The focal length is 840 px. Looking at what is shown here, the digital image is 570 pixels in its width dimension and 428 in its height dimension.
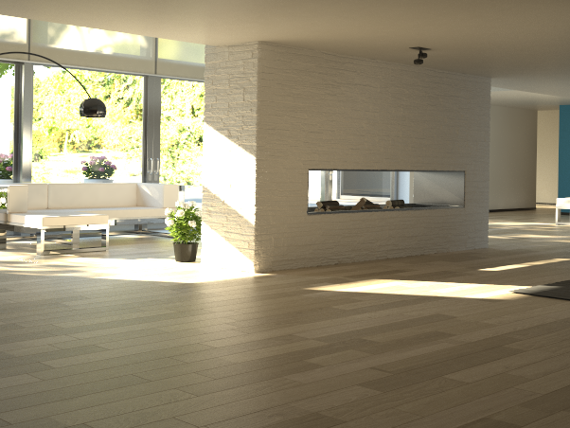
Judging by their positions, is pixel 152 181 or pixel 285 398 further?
pixel 152 181

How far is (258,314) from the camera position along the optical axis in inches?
203

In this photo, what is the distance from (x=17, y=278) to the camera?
6.46 metres

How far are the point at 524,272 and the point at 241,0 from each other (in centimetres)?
383

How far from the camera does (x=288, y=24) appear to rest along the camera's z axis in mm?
6112

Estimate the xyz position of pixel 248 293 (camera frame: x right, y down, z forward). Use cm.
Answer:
(-26, 56, 602)

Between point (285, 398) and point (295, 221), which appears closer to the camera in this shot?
point (285, 398)

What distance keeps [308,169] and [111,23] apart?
226 centimetres

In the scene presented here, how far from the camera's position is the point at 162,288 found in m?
6.14

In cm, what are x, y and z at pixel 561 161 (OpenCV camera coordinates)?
(554, -106, 1694)

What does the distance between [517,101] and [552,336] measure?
40.1ft

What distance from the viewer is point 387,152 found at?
8.33 meters

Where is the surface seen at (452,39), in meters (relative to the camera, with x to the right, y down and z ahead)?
(1.35, -1.41, 6.74)

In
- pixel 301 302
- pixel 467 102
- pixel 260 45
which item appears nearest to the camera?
pixel 301 302

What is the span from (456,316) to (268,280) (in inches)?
72.4

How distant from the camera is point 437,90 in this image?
889 centimetres

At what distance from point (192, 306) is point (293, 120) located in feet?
8.13

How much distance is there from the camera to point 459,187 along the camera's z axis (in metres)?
9.41

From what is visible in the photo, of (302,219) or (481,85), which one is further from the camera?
(481,85)

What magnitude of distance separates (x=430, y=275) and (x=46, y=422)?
4.73 metres

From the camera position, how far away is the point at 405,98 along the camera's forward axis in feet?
27.9

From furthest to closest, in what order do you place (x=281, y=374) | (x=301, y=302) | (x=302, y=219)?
(x=302, y=219)
(x=301, y=302)
(x=281, y=374)

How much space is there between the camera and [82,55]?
10.3 meters
